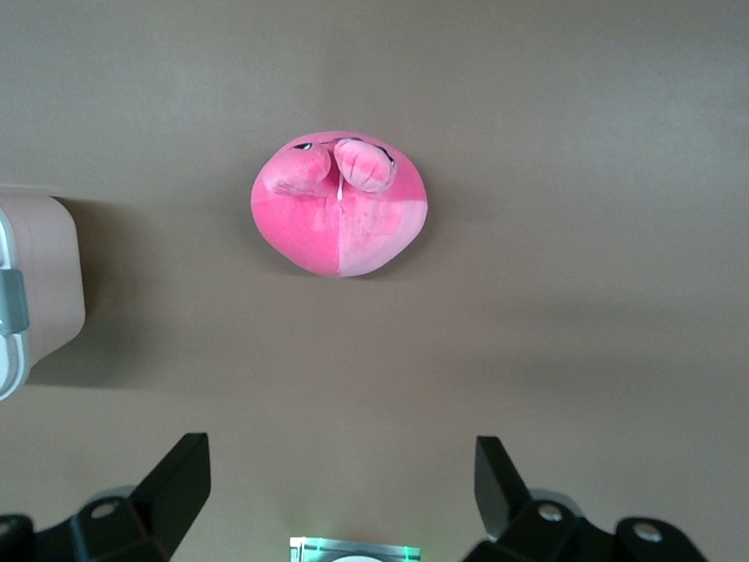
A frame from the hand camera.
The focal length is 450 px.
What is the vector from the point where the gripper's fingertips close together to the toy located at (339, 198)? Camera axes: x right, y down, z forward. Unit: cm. -2.3, -13.6, 24.5
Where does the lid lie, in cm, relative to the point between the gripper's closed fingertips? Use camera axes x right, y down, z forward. -34.4, -3.6, 27.5
